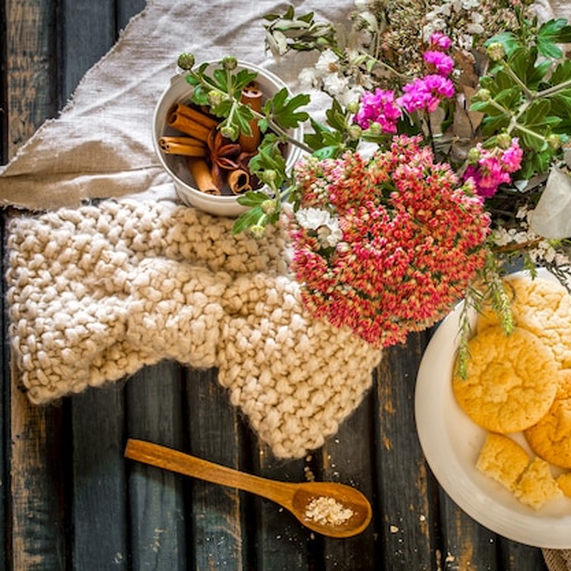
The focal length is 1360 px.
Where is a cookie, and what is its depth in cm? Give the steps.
Pixel: (507, 381)
Endpoints: (486, 429), (527, 332)
Span in pixels = sqrt((527 - 486)^2 + (429 - 332)^2) = 105 px
Real span ≈ 6.6 cm
Depth = focal length * real span / span in pixels = 1360 * 6.6 / 105 = 85.5 cm
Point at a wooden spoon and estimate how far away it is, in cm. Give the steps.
Pixel: (292, 496)
Endpoints: (128, 447), (371, 518)
Span in pixels = sqrt((371 - 128)^2 + (518 - 447)^2) = 253 px
Real span ≈ 16.2 cm
Depth = focal length * real span / span in pixels = 1360 * 16.2 / 253 = 87.1 cm
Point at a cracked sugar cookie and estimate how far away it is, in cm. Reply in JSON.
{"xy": [545, 316], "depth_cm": 86.7}
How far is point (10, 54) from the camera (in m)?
0.90
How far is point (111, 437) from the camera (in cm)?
87.7
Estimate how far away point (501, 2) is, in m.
0.72
